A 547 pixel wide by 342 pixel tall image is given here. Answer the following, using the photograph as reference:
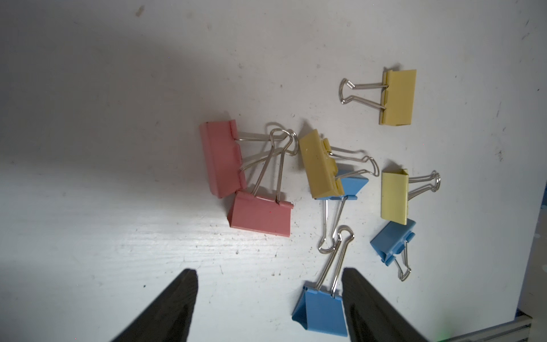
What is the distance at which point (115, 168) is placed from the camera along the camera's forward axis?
0.129 m

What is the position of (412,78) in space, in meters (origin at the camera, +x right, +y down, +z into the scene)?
(0.143, -0.083, 0.191)

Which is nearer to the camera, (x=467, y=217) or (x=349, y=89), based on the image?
(x=349, y=89)

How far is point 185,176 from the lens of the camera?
0.477 ft

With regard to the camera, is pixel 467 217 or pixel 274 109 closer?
pixel 274 109

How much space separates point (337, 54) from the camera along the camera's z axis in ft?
0.588

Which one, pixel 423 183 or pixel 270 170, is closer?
pixel 270 170

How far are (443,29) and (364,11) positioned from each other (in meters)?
0.122

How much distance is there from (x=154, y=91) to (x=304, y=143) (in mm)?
118

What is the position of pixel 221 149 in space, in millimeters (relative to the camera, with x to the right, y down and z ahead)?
(-35, -12, 138)

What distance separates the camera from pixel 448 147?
25.2 cm

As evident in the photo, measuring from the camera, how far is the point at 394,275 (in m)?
0.241

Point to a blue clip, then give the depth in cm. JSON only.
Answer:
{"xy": [322, 310], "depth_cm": 18.5}

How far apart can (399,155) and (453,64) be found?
0.134 meters

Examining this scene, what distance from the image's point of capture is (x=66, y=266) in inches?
4.94

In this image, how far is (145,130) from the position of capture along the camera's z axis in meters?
0.133

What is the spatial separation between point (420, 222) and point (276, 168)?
21.5 centimetres

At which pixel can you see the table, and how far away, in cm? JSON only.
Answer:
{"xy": [118, 207], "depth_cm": 13.2}

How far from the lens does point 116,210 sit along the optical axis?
0.132m
